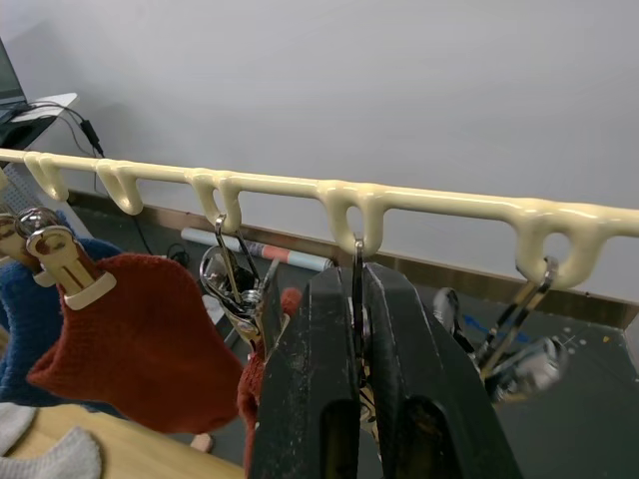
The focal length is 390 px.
### which of the spot at pixel x=15, y=395 and the spot at pixel x=354, y=256 does the camera see from farther away
The spot at pixel x=15, y=395

### Tell me how far into the scene the spot at pixel x=233, y=197 sits, measured from the camera. Measure in cm.
Around 12.8 cm

### What's the distance to the spot at pixel x=354, y=259 from the camera position (cm)?
Around 10.5 cm

### Ranking the spot at pixel x=421, y=326 and the spot at pixel x=199, y=466 by distance from the camera, which comes out farther?
The spot at pixel x=199, y=466

### Where along the depth axis is the spot at pixel x=420, y=318, counting from the camera (cm)?
Around 7.3 cm

### need distance the spot at pixel x=199, y=466 to the spot at pixel x=15, y=395
Measure in cm.
Around 14.3 cm

